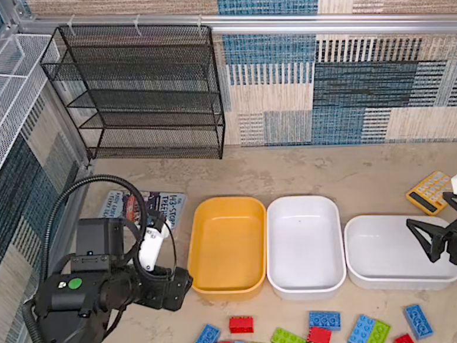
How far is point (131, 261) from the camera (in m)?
0.670
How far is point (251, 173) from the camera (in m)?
1.184
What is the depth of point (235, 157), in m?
1.226
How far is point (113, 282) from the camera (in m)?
0.556
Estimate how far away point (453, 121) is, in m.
1.240
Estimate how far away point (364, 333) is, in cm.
88.4
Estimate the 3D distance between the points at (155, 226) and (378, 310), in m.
0.502
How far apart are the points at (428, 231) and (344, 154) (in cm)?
57.6
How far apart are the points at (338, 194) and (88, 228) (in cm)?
66.8
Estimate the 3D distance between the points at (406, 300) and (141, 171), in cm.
74.3
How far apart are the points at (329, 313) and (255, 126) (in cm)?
55.6
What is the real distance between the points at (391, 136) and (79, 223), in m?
0.914
